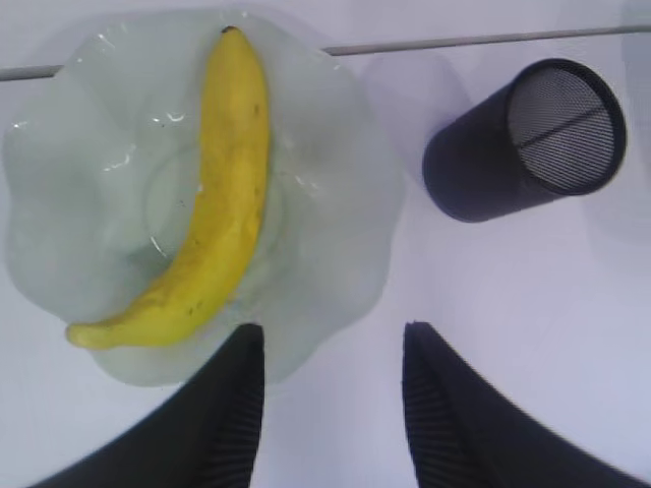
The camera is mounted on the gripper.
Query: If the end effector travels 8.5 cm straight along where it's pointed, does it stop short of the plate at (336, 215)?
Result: Yes.
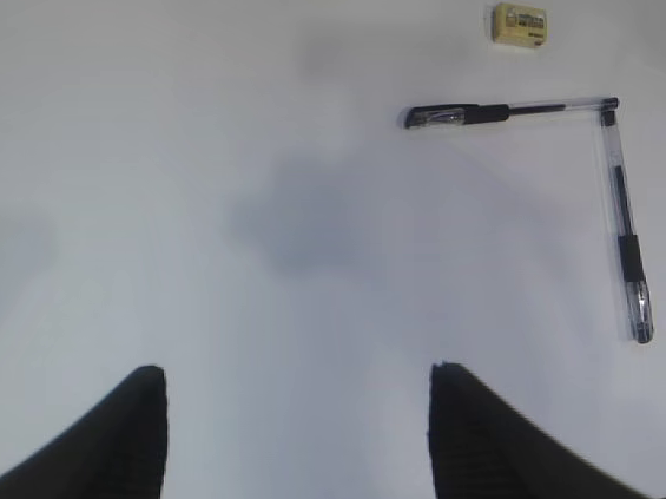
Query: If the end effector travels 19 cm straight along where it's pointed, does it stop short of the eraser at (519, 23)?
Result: Yes.
